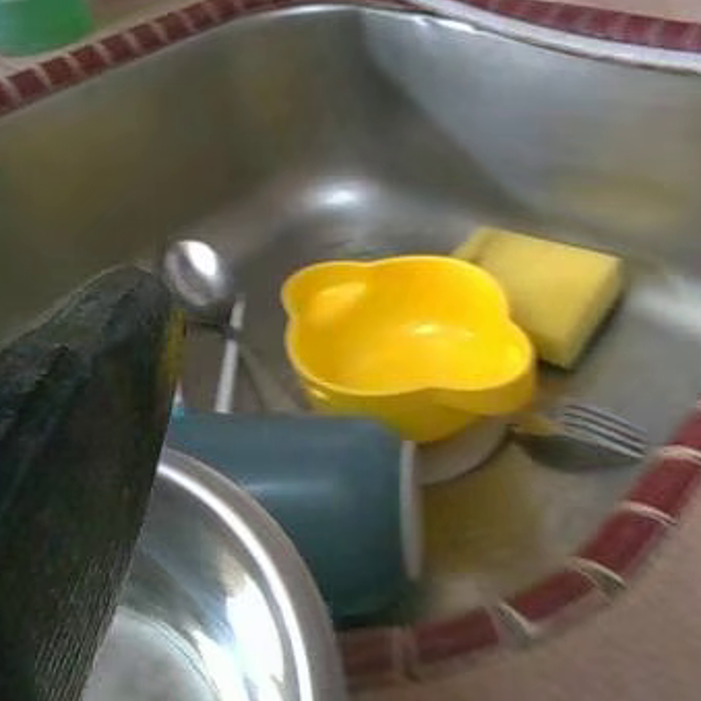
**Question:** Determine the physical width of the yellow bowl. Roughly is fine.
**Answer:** roughly 112 mm

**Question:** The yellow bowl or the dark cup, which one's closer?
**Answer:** the dark cup

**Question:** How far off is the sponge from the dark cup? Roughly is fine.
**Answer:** roughly 195 mm

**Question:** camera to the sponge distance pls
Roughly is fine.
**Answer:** roughly 443 mm

